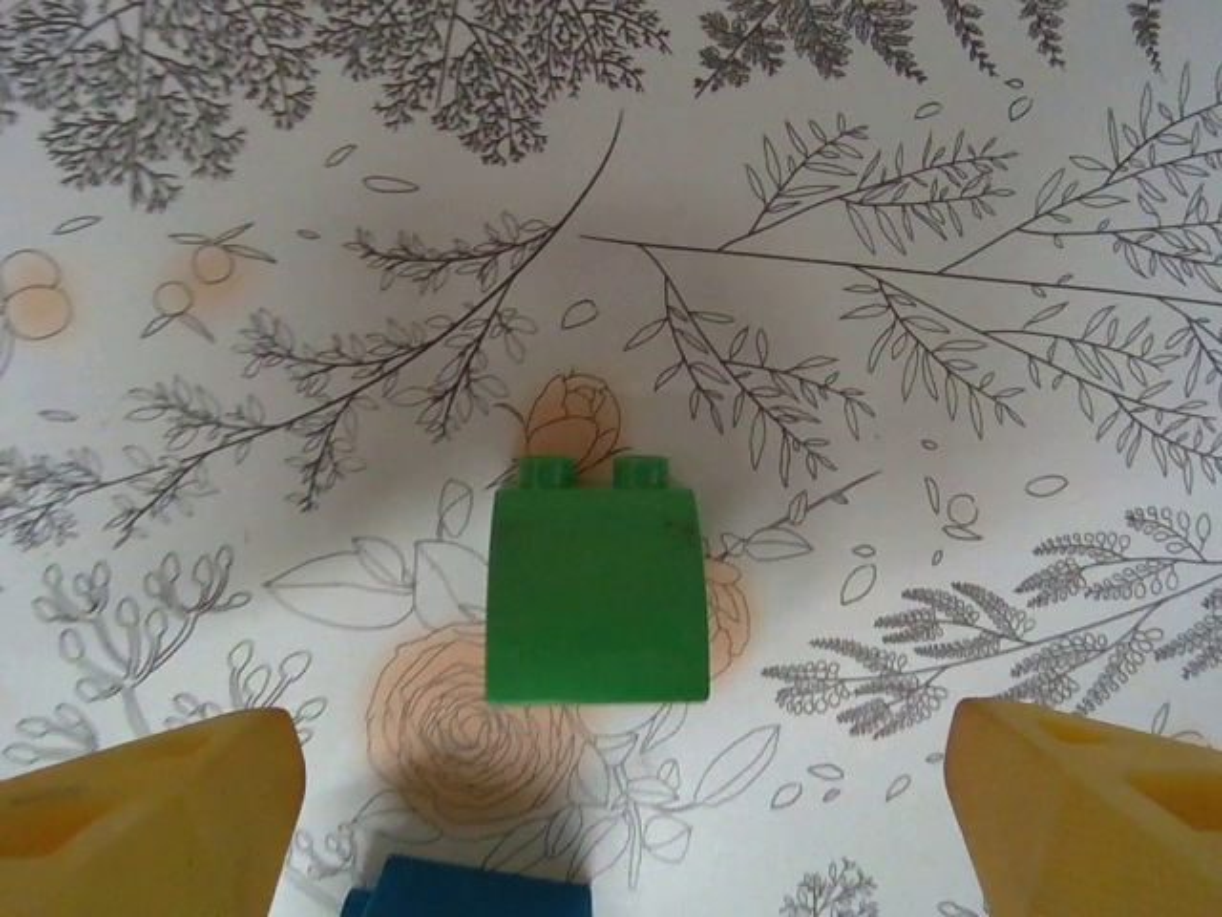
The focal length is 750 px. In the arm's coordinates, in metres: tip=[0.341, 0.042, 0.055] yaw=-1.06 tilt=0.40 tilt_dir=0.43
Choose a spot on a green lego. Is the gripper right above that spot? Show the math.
Green lego: pixel (596, 568)
Where the gripper would land: (621, 705)
Gap right in the picture: about -0.004 m
Gap up in the picture: about 0.019 m
Picture right, in the arm's axes = (cos(yaw), sin(yaw)) = (cos(-1.06), sin(-1.06)) = (0.489, -0.872)
Picture up, in the arm's axes = (-sin(yaw), cos(yaw)) = (0.872, 0.489)
Move = gap right * picture right + gap up * picture up = -0.004 * (0.489, -0.872) + 0.019 * (0.872, 0.489) = (0.015, 0.013) m
New position = tip + move = (0.341, 0.042) + (0.015, 0.013) = (0.356, 0.055) m
Length of the move = sqrt(0.015^2 + 0.013^2) = 0.01985 m
Lined up (within 0.02 m)? 0.01985 < 0.02, so yes
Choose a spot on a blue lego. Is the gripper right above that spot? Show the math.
Blue lego: pixel (413, 887)
Where the gripper would land: (621, 705)
Gap right in the picture: about -0.036 m
Gap up in the picture: about -0.039 m
Picture right, in the arm's axes = (cos(yaw), sin(yaw)) = (cos(-1.06), sin(-1.06)) = (0.489, -0.872)
Picture up, in the arm's axes = (-sin(yaw), cos(yaw)) = (0.872, 0.489)
Move = gap right * picture right + gap up * picture up = -0.036 * (0.489, -0.872) + (-0.039) * (0.872, 0.489) = (-0.052, 0.012) m
New position = tip + move = (0.341, 0.042) + (-0.052, 0.012) = (0.289, 0.054) m
Length of the move = sqrt((-0.052)^2 + 0.012^2) = 0.053 m
Lined up (within 0.02 m)? 0.053 >= 0.02, so no
